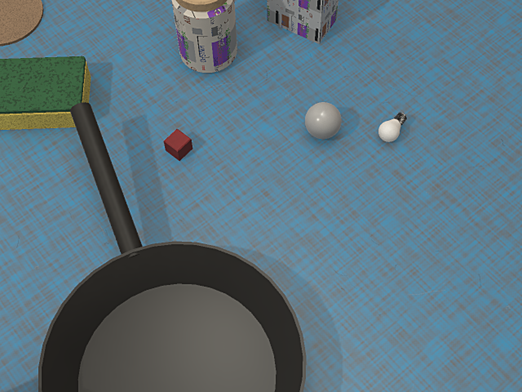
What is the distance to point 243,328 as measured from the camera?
78.8 cm

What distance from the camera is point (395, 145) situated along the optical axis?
2.931 feet

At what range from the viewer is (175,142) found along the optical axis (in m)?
0.87

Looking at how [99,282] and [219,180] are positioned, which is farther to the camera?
[219,180]

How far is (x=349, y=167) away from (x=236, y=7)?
0.26 m

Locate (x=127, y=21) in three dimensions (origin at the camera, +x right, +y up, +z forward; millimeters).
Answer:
(-161, 210, 985)

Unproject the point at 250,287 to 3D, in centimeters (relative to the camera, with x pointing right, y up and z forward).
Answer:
(-1.0, -8.8, 78.5)

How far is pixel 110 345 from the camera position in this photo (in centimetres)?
78.1

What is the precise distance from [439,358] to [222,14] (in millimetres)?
415

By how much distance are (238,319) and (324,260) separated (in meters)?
0.11

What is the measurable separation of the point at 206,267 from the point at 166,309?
57mm

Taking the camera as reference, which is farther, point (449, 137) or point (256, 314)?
point (449, 137)

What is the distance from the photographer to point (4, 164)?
888 mm

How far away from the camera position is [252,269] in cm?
77.6

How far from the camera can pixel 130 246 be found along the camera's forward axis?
0.79m

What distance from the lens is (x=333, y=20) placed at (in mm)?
973

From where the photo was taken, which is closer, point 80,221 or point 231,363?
point 231,363
